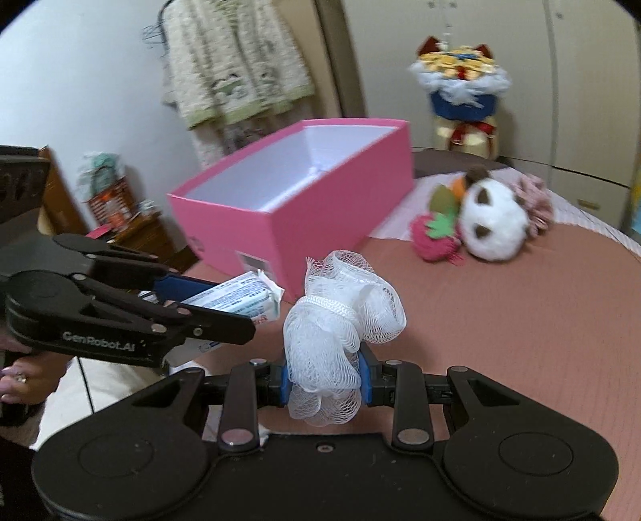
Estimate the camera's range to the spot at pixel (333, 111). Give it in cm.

118.2 cm

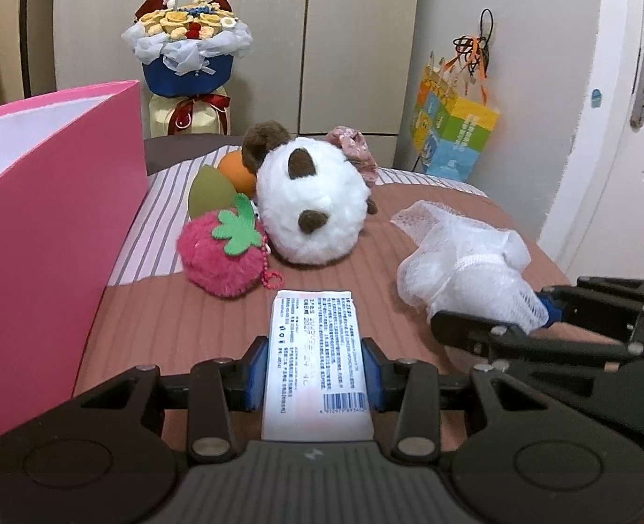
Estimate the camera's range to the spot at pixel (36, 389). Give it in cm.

10.2 cm

